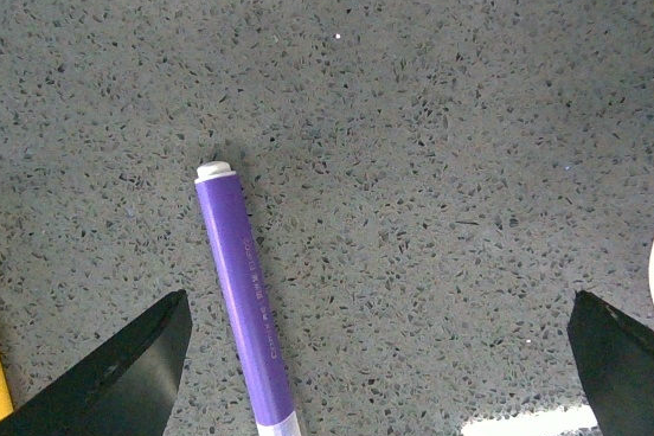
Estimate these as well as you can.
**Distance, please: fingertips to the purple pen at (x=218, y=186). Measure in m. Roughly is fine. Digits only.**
0.09

